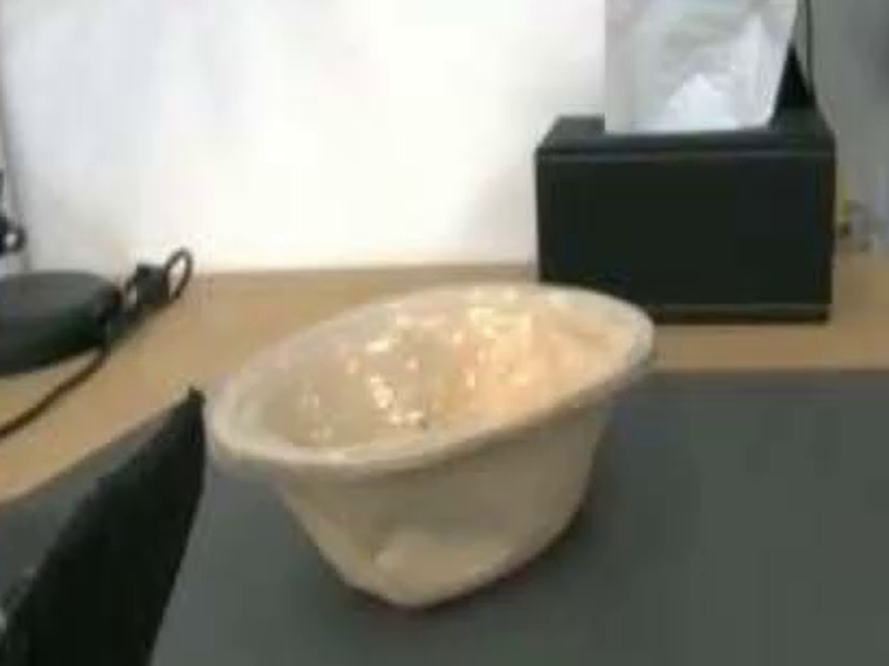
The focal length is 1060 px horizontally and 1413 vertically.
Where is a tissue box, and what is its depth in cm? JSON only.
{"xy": [712, 228], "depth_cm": 71.4}
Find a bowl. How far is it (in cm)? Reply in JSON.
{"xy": [480, 474], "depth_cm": 42.2}
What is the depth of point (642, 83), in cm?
74.4
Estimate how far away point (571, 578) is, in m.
0.475
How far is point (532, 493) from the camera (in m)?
0.446
